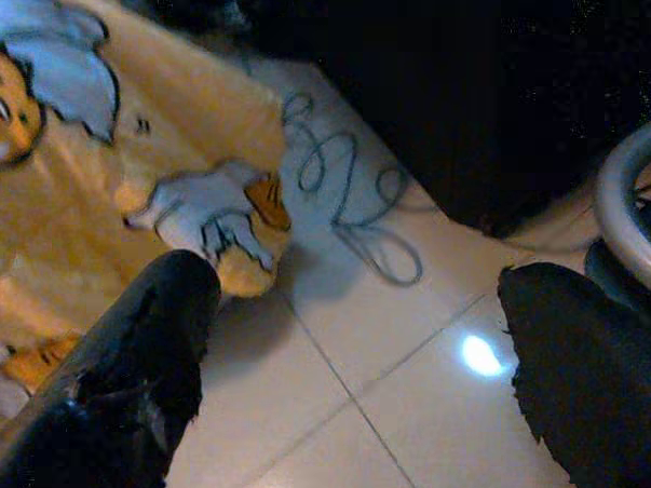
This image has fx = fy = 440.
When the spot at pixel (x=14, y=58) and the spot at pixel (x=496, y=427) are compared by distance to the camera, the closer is the spot at pixel (x=14, y=58).
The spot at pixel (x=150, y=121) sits 47.4 centimetres from the camera.
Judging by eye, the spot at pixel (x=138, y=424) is 6.1 centimetres from the camera.
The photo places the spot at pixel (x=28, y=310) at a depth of 46.9 centimetres.
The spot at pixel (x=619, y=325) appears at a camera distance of 6.7 centimetres.
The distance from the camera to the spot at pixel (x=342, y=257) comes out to 75.2 centimetres.
